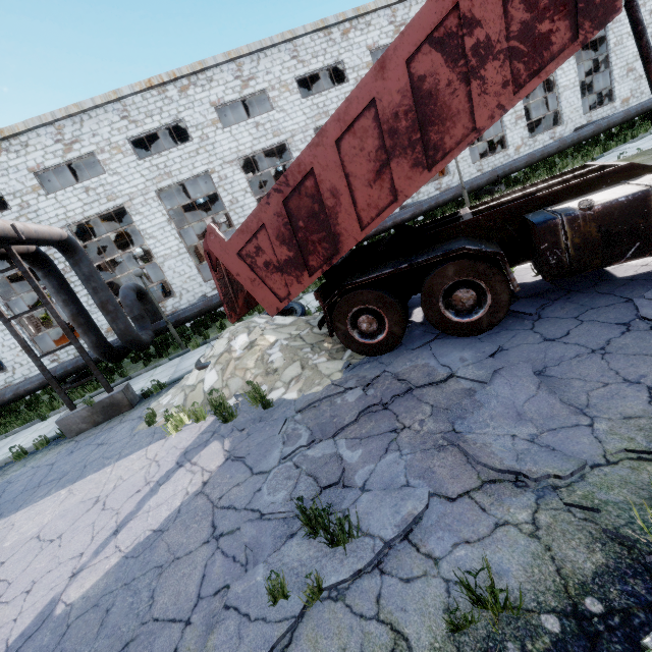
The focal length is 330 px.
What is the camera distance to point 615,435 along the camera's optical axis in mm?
2785

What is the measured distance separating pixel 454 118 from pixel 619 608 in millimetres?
4565

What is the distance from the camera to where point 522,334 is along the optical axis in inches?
186

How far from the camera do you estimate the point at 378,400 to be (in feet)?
14.6

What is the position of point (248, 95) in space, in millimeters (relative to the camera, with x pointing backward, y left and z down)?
(-16781, 4012, -11878)

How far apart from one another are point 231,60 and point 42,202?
1146 centimetres

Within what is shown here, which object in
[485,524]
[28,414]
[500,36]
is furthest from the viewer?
[28,414]

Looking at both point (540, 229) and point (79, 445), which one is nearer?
point (540, 229)

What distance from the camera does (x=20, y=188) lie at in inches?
599

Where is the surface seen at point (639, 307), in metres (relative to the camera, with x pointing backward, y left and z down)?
(-4.14, -3.98, -0.24)

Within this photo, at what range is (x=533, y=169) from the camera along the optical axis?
18781 mm

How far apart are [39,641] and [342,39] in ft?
76.7

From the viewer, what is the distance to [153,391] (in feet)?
30.0

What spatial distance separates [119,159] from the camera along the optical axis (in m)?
15.9

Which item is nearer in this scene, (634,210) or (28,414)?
(634,210)

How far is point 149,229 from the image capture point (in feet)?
55.4

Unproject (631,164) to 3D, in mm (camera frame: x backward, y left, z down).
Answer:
(-4184, -3916, -2072)

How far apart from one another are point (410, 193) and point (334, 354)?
3.29 meters

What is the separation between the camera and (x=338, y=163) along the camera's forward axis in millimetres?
4457

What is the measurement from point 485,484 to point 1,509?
28.4 feet

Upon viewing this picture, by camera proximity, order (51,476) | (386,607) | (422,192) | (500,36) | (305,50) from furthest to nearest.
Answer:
1. (422,192)
2. (305,50)
3. (51,476)
4. (500,36)
5. (386,607)

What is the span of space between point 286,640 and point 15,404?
19691mm

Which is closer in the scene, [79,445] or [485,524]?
[485,524]
